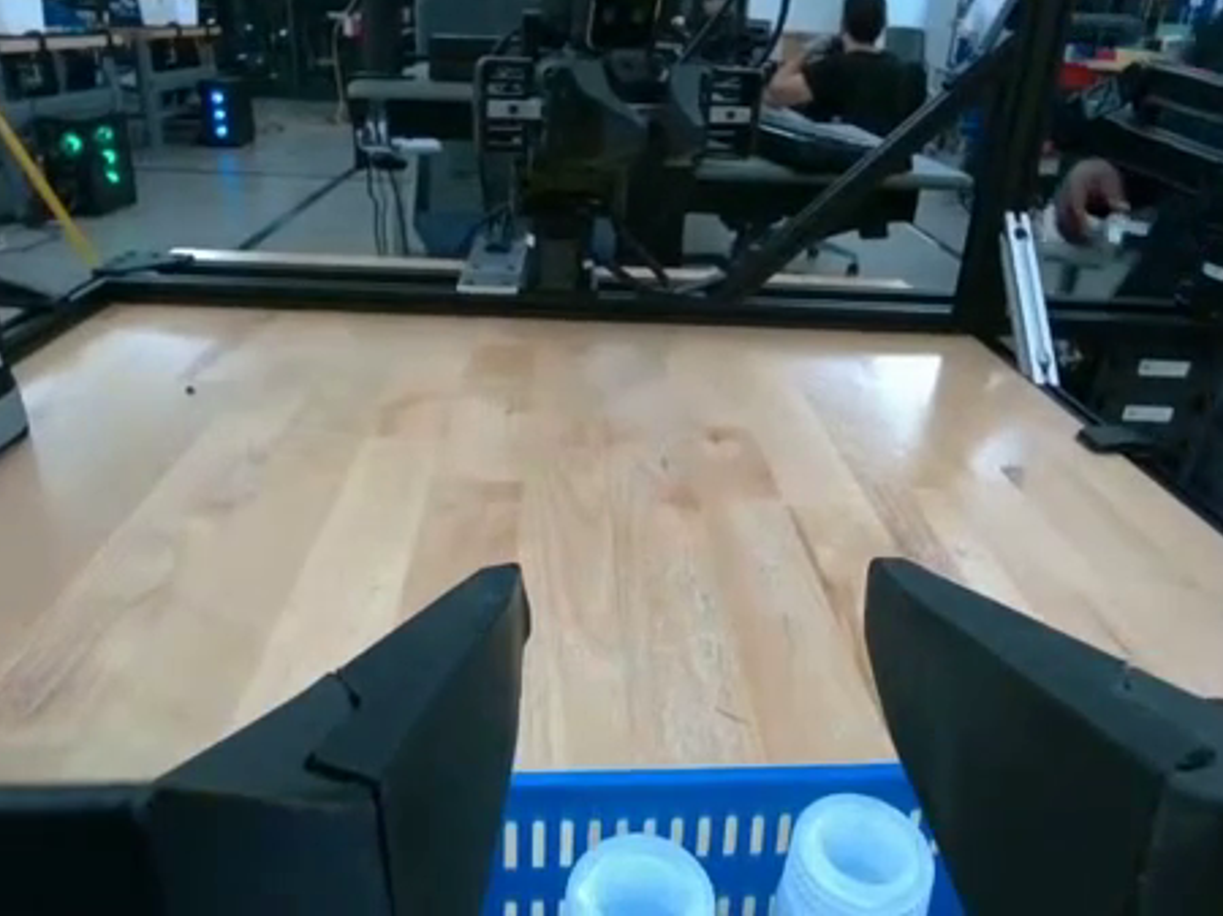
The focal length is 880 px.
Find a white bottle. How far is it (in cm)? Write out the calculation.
Location: (637, 876)
Endpoints: (572, 875), (705, 875)
Size in the image = 705 - 572 = 133 px
Real size ≈ 3.0 cm
Distance from the camera = focal length · real size / size in the image = 880 · 3.0 / 133 = 19.8 cm
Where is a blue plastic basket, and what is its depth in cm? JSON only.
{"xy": [721, 811], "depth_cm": 22.2}
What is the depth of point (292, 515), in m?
0.43
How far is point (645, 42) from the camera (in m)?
0.54
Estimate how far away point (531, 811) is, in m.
0.22
